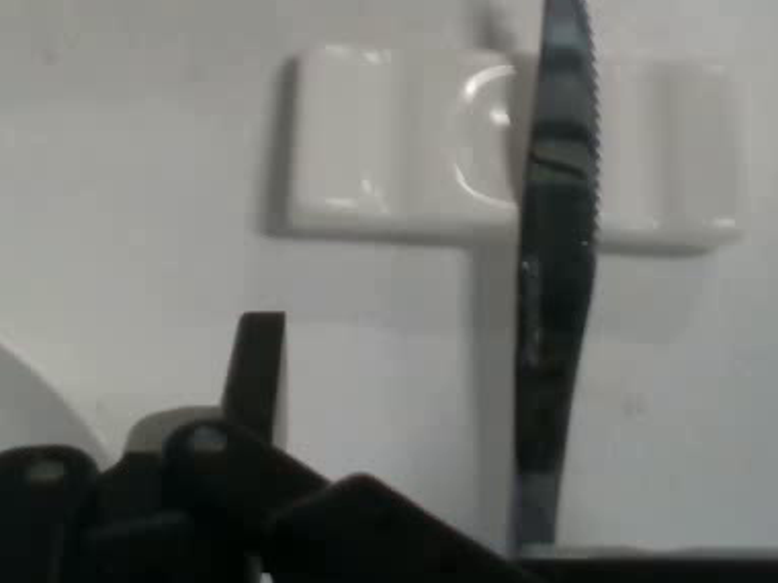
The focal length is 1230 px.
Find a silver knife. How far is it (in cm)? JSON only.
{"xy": [559, 187], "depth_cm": 27.7}
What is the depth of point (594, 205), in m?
0.28
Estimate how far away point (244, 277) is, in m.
0.29
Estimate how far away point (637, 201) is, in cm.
28.2
